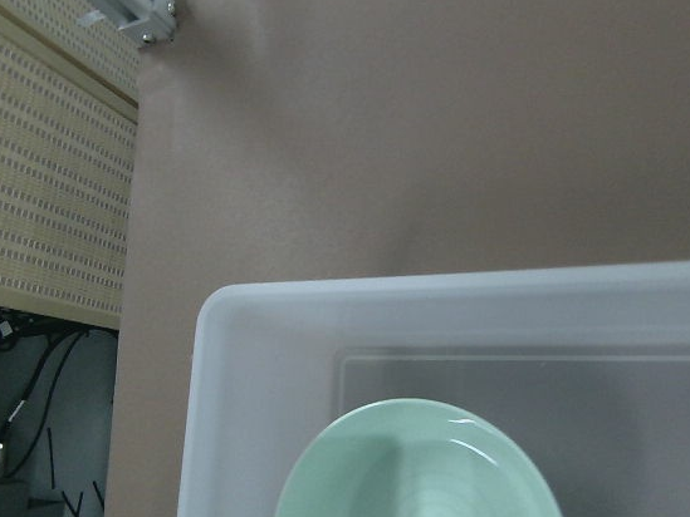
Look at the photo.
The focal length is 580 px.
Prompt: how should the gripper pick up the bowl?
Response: Pinch it gently by the rim and lift straight up so it clears the sides of the container.

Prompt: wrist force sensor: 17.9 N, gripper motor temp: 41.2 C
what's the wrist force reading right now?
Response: The wrist force sensor reads 17.9 N.

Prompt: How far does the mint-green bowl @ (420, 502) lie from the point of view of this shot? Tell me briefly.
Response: About 26.8 cm.

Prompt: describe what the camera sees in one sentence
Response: A pale green bowl sits inside a whitish plastic bin on a brown surface, with a cream perforated panel and some dark cables off to the left.

